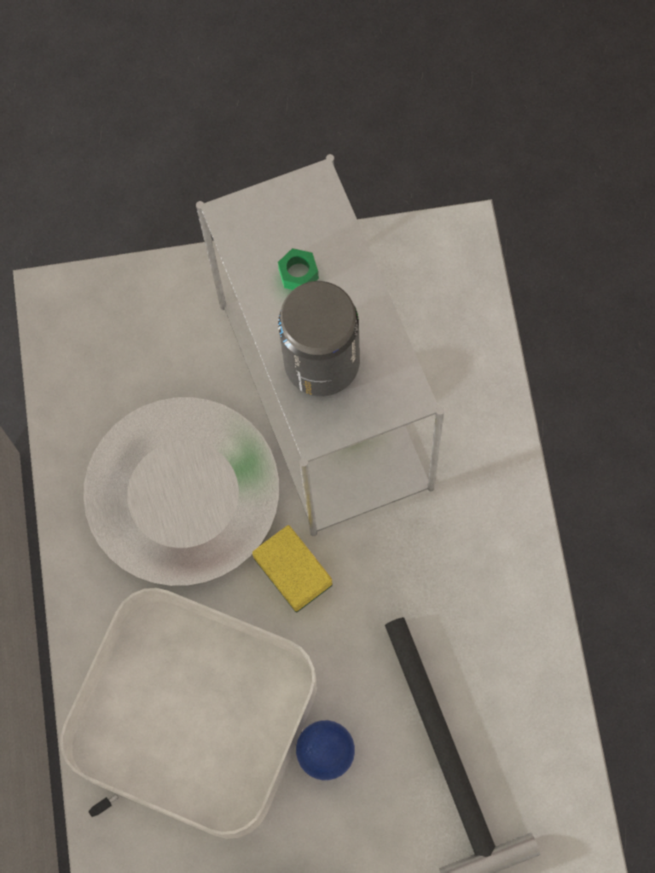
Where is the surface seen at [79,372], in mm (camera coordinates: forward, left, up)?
(1991, 308, 79)

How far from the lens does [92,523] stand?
190.8 cm

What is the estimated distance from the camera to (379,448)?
1943 mm

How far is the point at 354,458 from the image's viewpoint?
6.365ft

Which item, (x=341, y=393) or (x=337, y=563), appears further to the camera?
(x=337, y=563)

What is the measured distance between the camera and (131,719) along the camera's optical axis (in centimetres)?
185.2

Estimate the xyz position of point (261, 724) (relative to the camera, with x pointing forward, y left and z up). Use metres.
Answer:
(1.846, 0.076, -0.332)

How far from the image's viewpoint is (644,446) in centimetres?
270.8

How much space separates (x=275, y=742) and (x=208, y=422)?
39.4cm

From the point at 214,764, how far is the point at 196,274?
2.012 ft

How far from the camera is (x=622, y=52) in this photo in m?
2.944

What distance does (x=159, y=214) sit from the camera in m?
2.868

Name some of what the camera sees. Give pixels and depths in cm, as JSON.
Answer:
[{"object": "sponge", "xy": [292, 569], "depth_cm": 187.4}, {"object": "bin", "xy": [190, 713], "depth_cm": 185.3}]

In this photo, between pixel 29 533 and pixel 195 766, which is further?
pixel 29 533

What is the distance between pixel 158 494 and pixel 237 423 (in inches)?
5.08

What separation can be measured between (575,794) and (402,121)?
1.477 metres

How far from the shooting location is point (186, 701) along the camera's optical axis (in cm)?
185.7

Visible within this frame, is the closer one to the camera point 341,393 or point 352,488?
point 341,393
